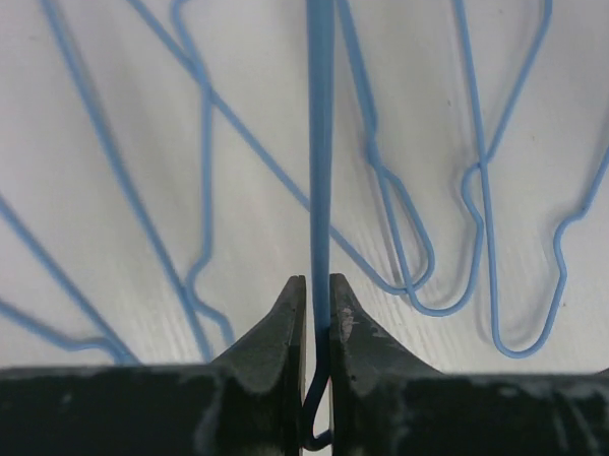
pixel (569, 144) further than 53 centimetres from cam No.
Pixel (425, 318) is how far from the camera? 23.2 centimetres.
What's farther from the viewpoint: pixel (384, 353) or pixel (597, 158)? Pixel (597, 158).
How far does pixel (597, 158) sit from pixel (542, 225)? 5.1 centimetres.
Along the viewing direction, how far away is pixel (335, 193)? 22.9 centimetres.
